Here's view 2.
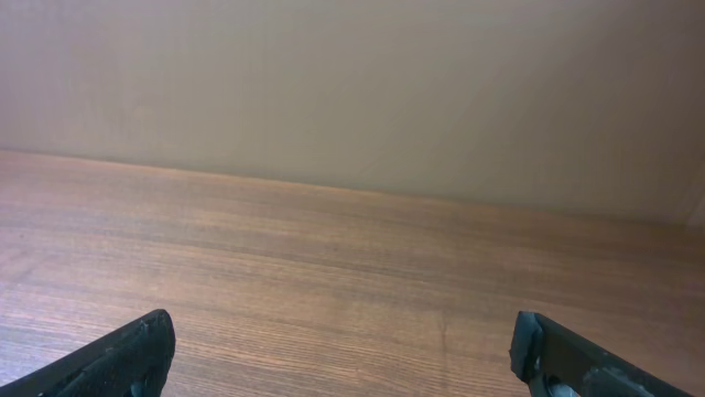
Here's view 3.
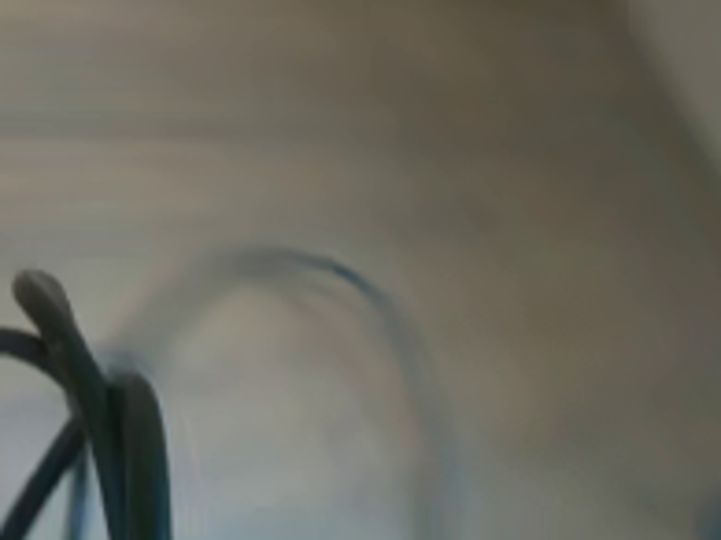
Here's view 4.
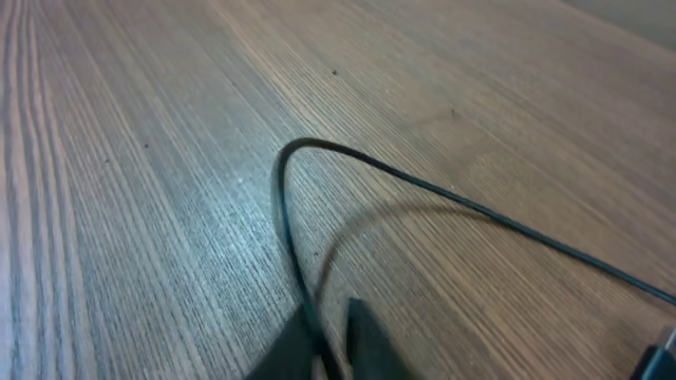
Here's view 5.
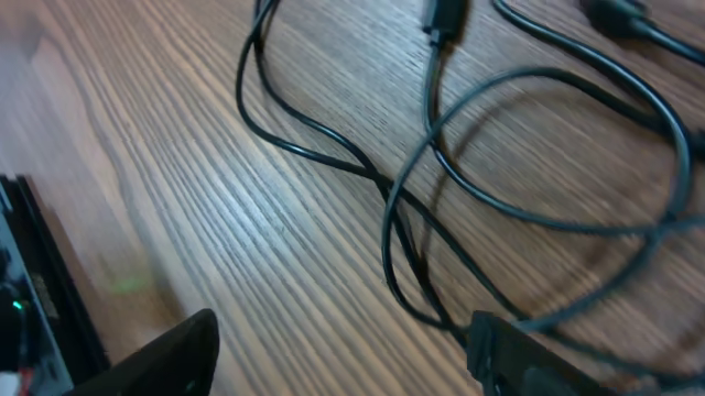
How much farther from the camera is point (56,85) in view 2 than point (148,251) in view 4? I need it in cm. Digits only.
49.2
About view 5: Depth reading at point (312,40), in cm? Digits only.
17.9
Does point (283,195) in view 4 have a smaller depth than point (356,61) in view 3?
Yes.
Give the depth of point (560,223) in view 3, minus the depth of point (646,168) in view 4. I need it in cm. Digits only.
48.2
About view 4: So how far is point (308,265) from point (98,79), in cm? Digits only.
18.2
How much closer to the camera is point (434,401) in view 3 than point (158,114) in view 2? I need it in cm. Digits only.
11.0
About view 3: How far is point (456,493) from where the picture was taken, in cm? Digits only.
50.9
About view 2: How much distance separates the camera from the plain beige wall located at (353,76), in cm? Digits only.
57.1
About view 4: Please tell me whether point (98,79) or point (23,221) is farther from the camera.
point (98,79)
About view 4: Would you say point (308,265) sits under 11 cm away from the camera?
No.
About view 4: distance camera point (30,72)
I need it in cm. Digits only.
20.9
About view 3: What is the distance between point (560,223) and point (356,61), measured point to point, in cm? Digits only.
16.0
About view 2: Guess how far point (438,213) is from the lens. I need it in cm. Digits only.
57.2
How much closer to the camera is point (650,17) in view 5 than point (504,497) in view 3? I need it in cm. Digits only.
42.0
